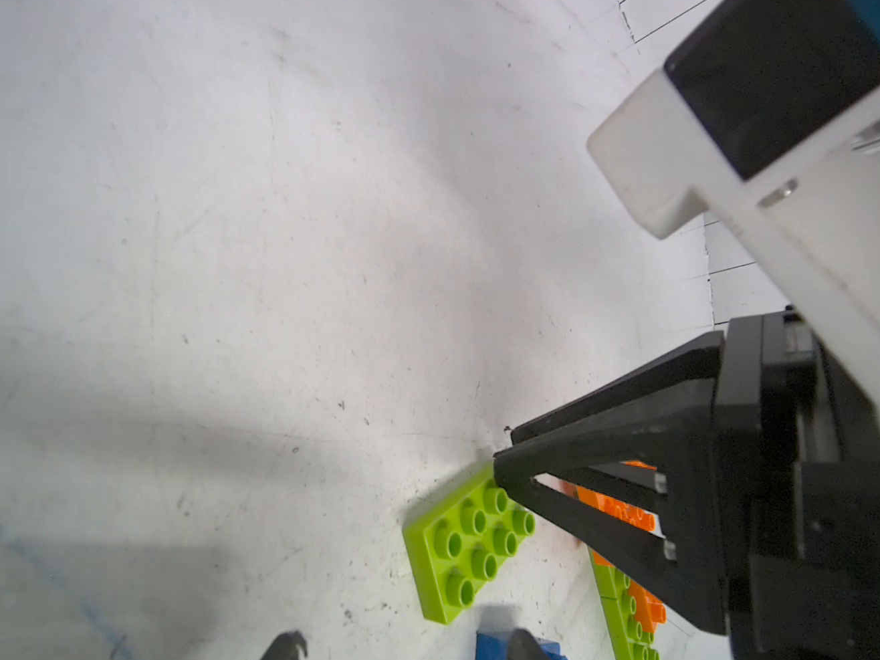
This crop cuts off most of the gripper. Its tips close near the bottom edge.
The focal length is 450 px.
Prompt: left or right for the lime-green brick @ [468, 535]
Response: It's right for the lime-green brick @ [468, 535].

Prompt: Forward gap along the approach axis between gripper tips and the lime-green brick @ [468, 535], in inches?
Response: Approximately 2.4 inches.

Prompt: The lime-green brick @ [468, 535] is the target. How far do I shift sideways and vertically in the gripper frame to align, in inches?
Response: It's 1.3 inches right and 1.1 inches down in the gripper's frame.

